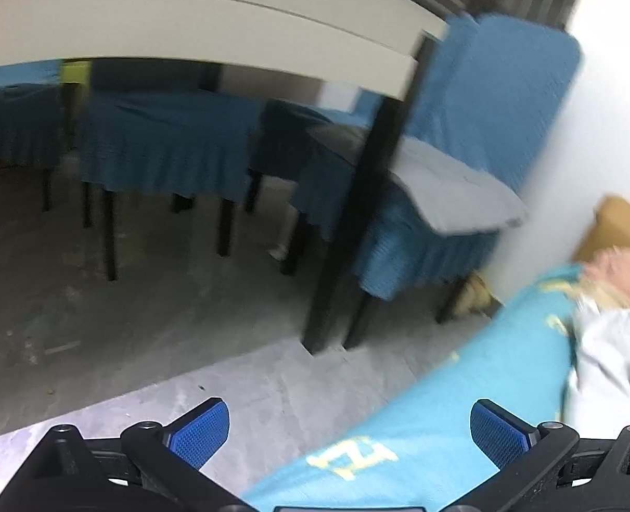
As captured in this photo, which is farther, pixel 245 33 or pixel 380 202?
pixel 380 202

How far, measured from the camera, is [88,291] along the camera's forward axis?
0.850m

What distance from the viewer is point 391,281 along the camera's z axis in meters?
0.788

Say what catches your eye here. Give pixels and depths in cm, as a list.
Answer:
- blue-covered chair (498, 103): 89.4 cm
- dining table (357, 207): 69.3 cm

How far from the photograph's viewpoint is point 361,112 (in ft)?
4.405

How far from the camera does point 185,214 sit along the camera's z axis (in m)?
1.263

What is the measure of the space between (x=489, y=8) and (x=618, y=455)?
1.559m

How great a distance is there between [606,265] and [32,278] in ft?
4.252

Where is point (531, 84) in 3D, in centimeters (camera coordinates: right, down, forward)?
(53.3, -46.2, 81.5)

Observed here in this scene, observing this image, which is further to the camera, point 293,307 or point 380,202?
point 293,307

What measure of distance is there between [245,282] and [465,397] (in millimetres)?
803

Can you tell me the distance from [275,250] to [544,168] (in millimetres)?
864

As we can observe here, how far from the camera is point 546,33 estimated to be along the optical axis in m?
0.768

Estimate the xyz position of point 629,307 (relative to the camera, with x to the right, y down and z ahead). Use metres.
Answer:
(0.502, 0.064, 0.469)

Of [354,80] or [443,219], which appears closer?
[354,80]

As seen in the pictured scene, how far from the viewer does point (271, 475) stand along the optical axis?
248 millimetres

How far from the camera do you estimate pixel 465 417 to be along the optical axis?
0.903ft

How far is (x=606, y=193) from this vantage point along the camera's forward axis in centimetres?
85.2
